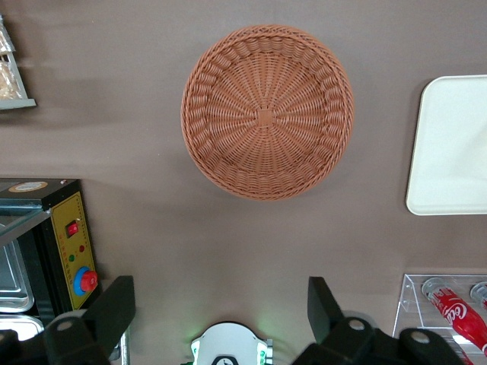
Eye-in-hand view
1. Is the basket @ column 268, row 106 under 10 centimetres wide? Reply YES or NO.
NO
2. To reach the basket @ column 268, row 106, does the tray @ column 449, row 166 need to go left or right, judging by the image?
left
3. Considering only the vertical axis of the image, is the tray @ column 449, row 166 down or up from the basket @ column 268, row 106?
down
